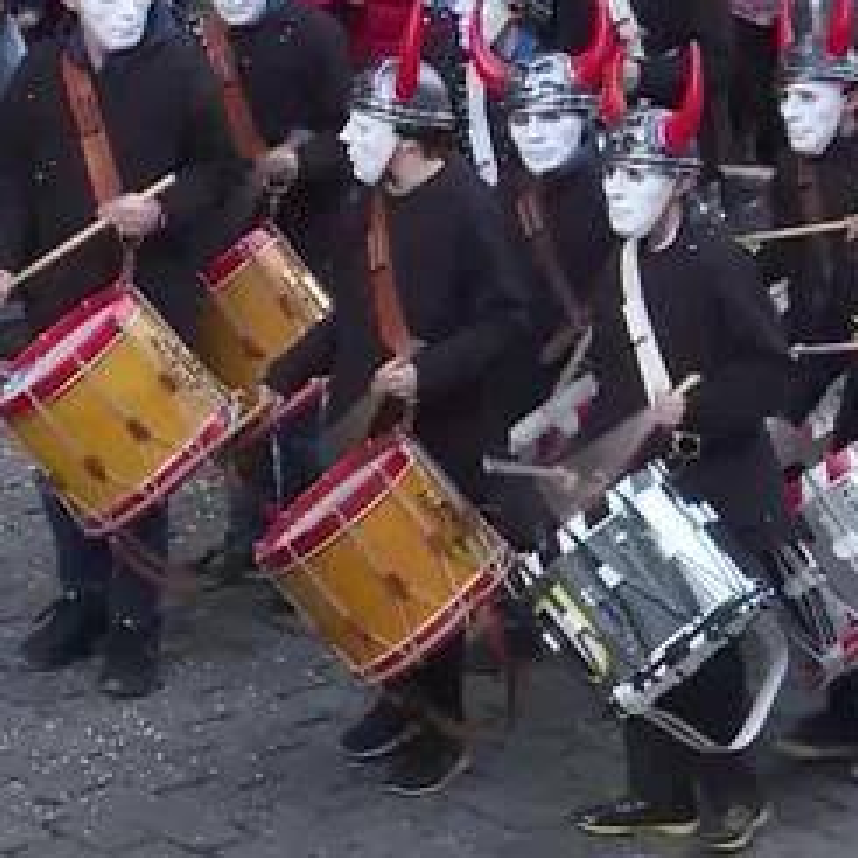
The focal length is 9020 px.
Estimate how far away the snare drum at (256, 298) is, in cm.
1932.8
